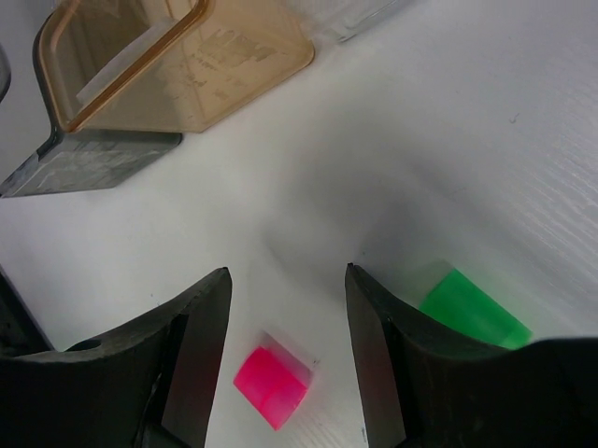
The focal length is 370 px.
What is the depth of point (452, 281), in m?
0.128
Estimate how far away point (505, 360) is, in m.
0.038
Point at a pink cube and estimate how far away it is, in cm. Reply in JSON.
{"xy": [272, 384], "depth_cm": 16.7}
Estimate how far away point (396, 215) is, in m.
0.137
